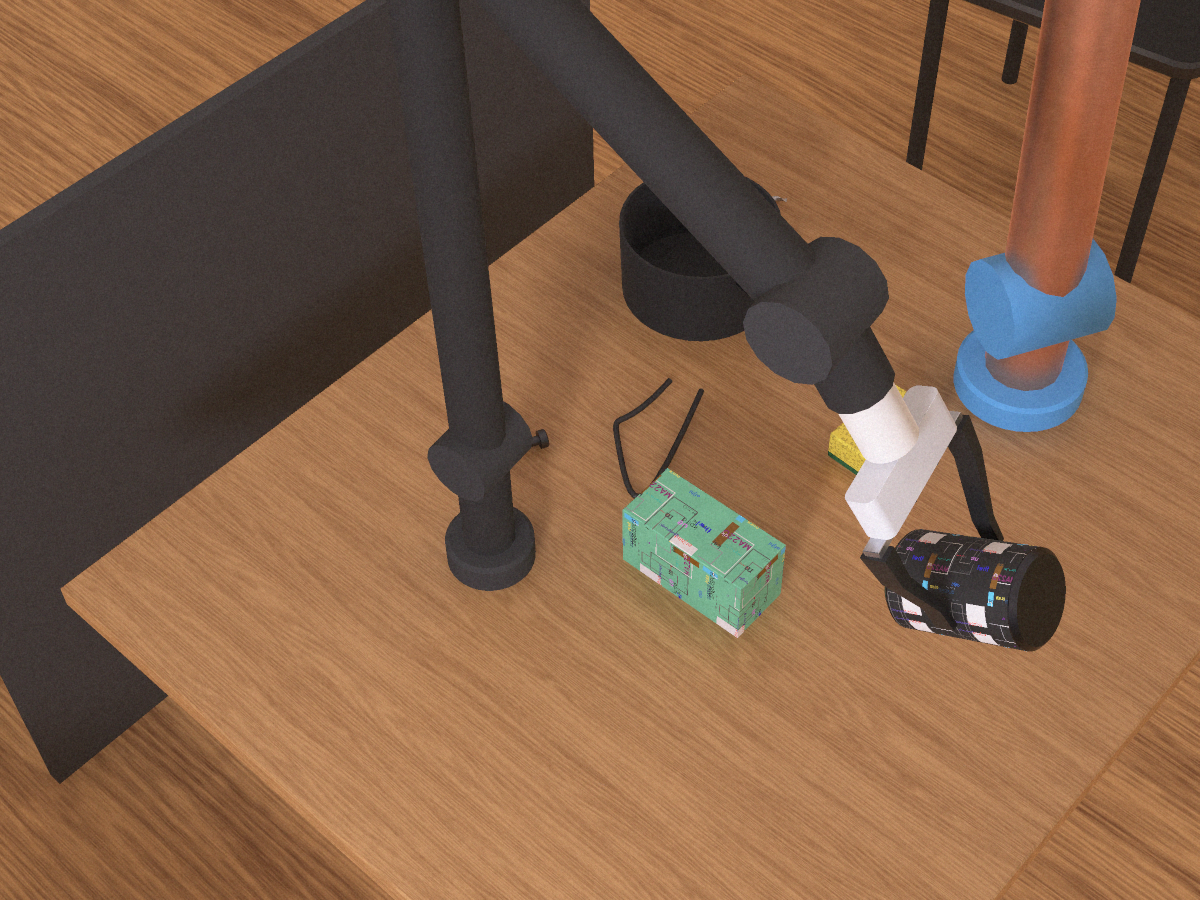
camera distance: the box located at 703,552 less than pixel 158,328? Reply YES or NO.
YES
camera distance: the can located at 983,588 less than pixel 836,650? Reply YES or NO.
YES
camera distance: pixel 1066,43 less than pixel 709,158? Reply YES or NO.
NO
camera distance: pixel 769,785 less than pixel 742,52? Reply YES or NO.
YES
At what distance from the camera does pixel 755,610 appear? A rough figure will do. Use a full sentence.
The camera sees pixel 755,610 at a depth of 1.7m.
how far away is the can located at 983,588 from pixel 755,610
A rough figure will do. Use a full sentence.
A straight line from pixel 755,610 to the can located at 983,588 would be 0.4m long.
